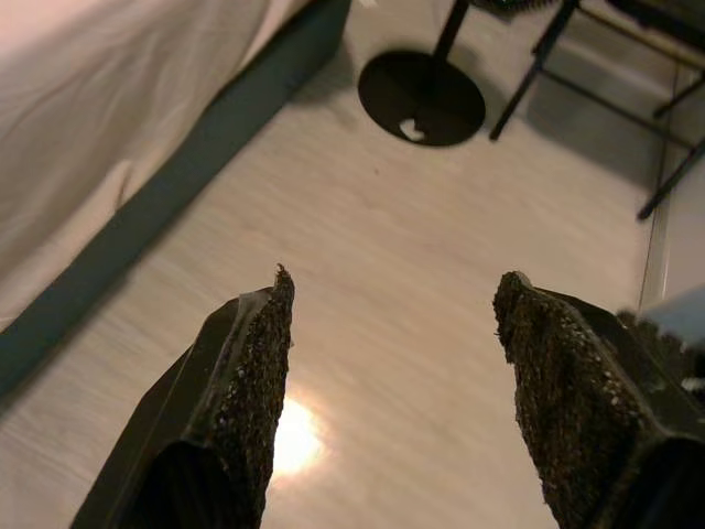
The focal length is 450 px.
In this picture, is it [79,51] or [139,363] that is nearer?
[79,51]

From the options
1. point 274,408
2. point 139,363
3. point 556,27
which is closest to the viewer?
point 274,408

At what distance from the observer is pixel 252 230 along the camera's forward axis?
857 mm

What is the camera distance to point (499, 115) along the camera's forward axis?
3.698 ft

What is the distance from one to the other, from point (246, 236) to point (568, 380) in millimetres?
813

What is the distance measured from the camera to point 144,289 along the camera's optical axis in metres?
0.781

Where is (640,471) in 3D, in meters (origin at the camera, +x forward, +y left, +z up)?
(0.059, -0.038, -0.028)

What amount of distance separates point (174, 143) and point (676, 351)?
3.191 ft

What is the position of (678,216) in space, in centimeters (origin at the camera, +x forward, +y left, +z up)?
(93.4, -67.7, 8.6)

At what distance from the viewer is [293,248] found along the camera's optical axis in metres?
0.852

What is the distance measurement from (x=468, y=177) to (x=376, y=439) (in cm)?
58.3

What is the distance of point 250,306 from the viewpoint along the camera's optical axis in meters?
0.085

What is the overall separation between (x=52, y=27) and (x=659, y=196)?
112.5cm

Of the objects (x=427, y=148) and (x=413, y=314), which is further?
(x=427, y=148)

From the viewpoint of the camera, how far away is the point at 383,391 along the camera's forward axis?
0.769m

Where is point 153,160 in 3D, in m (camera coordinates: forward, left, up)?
(0.614, 0.268, 0.133)

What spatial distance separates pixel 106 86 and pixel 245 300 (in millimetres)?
506

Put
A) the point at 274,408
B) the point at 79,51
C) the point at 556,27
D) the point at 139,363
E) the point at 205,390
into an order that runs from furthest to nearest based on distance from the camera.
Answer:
the point at 556,27 > the point at 139,363 > the point at 79,51 > the point at 274,408 > the point at 205,390

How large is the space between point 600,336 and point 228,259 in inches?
31.42

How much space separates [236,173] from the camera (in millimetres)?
911

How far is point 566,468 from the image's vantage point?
7.3 centimetres

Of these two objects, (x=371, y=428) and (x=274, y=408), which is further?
(x=371, y=428)

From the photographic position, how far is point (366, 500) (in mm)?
681
